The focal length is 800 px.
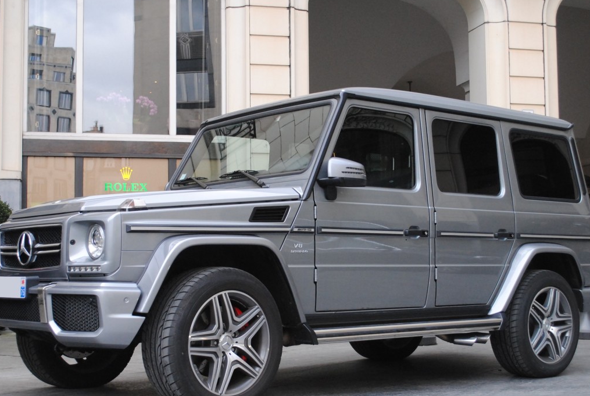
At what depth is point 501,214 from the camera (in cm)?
610

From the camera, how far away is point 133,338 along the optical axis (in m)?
4.28

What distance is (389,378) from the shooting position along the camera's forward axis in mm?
6147

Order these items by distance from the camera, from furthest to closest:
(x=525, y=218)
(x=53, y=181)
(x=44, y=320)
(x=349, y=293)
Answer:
(x=53, y=181)
(x=525, y=218)
(x=349, y=293)
(x=44, y=320)

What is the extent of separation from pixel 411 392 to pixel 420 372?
1142mm

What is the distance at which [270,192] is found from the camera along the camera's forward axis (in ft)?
16.2

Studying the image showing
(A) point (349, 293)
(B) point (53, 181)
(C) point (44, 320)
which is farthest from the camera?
(B) point (53, 181)

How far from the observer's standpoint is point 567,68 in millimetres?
19053

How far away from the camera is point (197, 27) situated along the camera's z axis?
12286mm

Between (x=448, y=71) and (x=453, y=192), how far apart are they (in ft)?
45.6

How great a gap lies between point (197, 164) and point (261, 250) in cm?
144

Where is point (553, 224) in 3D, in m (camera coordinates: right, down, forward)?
(2.09, 0.21, 6.51)

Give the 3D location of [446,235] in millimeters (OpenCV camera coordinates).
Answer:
(1081, 265, 5716)

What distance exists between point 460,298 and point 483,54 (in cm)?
829

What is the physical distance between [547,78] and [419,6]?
342 centimetres

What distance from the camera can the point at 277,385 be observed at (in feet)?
19.1

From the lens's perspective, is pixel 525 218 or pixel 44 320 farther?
pixel 525 218

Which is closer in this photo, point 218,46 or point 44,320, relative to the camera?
point 44,320

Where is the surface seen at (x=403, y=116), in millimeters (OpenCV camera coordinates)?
(770, -581, 5686)

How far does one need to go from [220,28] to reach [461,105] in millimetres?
6901

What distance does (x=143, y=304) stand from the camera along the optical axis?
13.9ft

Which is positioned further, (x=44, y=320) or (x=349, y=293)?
(x=349, y=293)

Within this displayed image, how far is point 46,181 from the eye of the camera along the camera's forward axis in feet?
37.3
